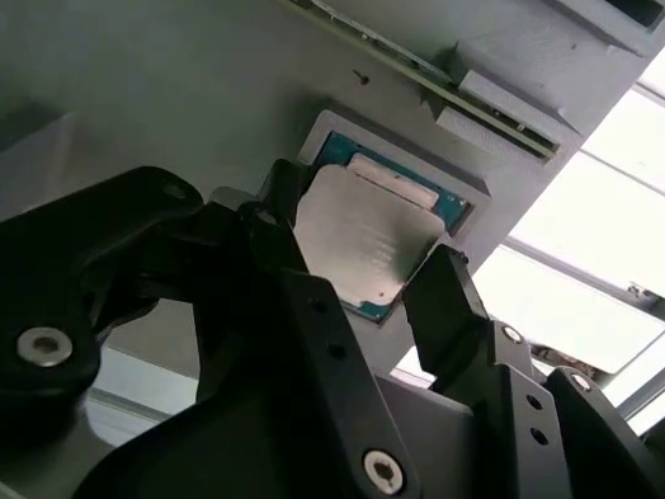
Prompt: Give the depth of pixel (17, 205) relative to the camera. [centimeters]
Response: ~14.9cm

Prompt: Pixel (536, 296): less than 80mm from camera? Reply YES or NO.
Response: NO

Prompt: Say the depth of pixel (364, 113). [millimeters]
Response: ~150mm

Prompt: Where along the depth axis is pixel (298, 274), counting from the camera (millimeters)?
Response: ~94mm

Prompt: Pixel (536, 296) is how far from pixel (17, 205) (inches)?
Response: ~7.0in

